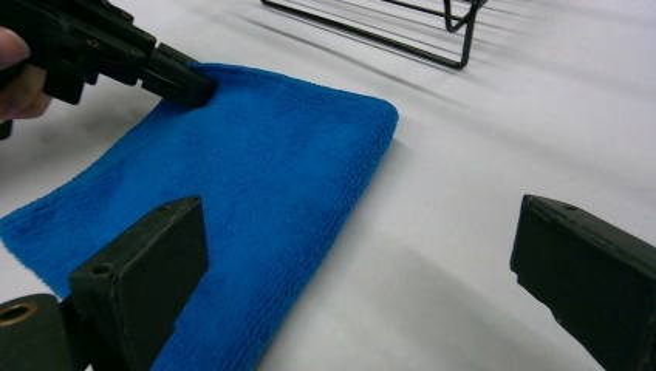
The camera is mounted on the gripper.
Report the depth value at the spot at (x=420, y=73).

21.2 centimetres

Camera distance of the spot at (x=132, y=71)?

19.4 centimetres

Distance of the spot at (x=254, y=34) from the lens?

27.8 centimetres

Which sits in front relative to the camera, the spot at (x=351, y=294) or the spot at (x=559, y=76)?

The spot at (x=351, y=294)

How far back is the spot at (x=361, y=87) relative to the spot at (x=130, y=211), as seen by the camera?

3.8 centimetres

